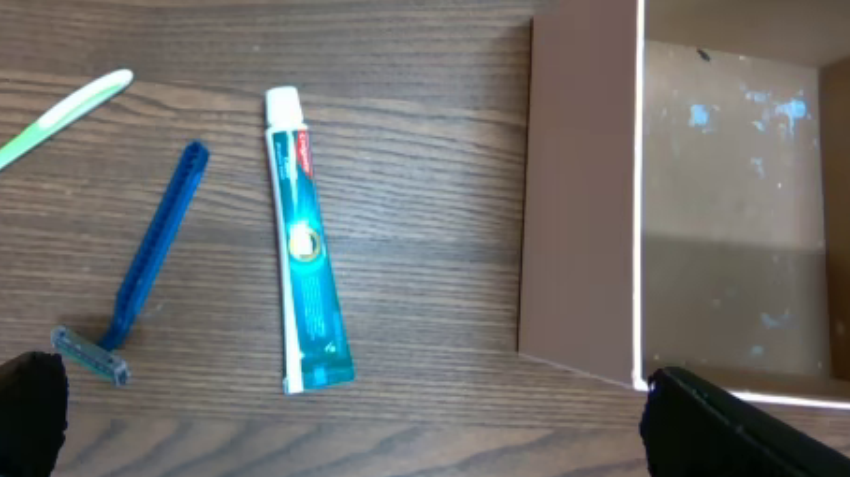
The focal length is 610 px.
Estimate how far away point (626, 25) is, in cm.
24.3
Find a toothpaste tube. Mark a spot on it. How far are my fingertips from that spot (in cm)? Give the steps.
Where the fingertips would meet: pixel (345, 389), depth ≈ 9.5 cm
Toothpaste tube: pixel (319, 365), depth ≈ 28.4 cm
Forward = object depth − fingertip depth = 28.4 − 9.5 = 18.9 cm
Right of the fingertips ≈ -1.4 cm
Down from the fingertips ≈ 5.6 cm
Straight-line distance = √(forward² + right² + down²) = √(18.9² + (-1.4)² + 5.6²) = 19.8 cm
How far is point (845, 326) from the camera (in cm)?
32.7
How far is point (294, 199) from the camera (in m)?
0.285
